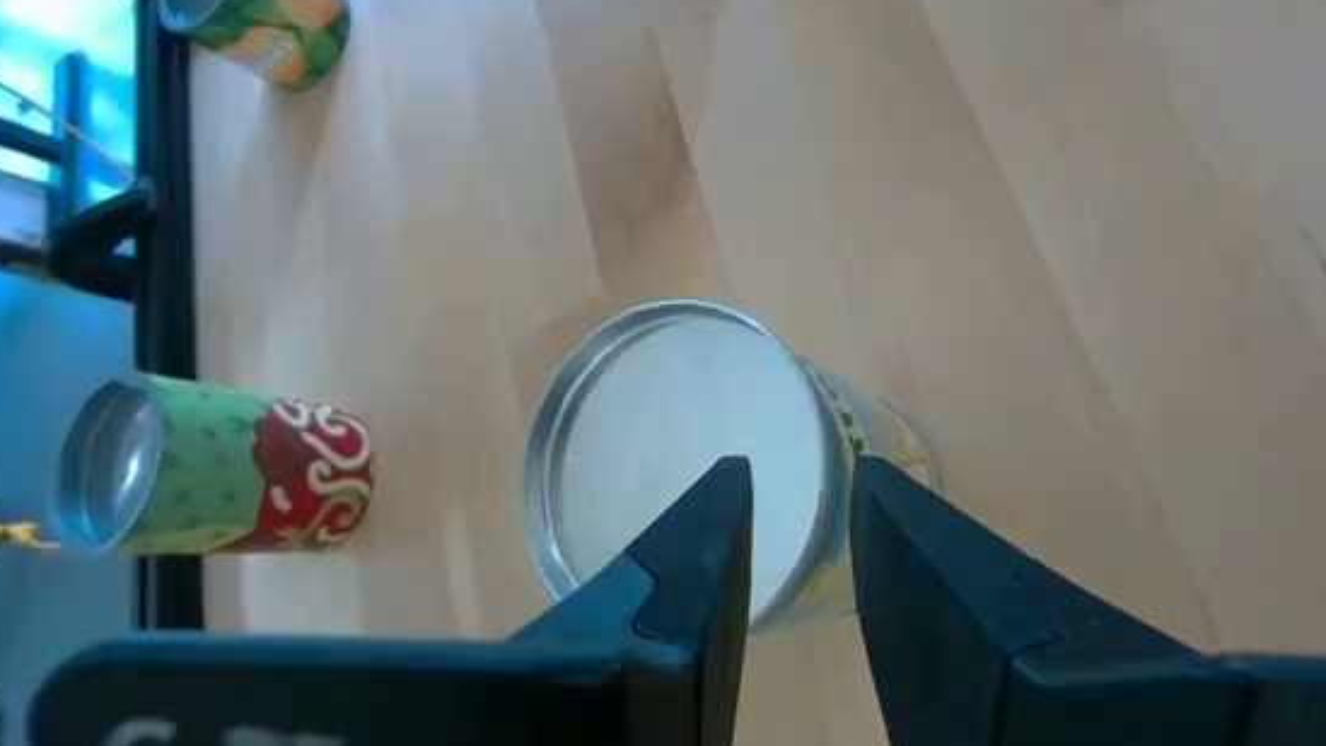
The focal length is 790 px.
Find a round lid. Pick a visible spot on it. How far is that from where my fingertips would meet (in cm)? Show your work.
Where the fingertips would meet: at (796, 488), depth ≈ 11.0 cm
Round lid: at (114, 445), depth ≈ 27.6 cm
Ahead = object depth - fingertip depth = 27.6 - 11.0 = 16.6 cm
Right of the fingertips ≈ -22.7 cm
Down from the fingertips ≈ 1.4 cm
Distance = √(ahead² + right² + down²) = √(16.6² + (-22.7)² + 1.4²) = 28.2 cm
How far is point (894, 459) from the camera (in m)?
0.19
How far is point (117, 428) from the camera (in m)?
0.28
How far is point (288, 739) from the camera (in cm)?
3.7
